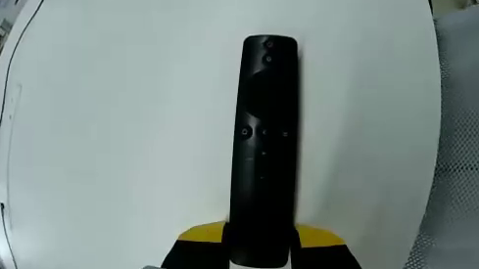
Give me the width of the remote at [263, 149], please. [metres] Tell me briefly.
Approximately 0.035 m.
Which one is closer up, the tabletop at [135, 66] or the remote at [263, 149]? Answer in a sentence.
The remote is nearer.
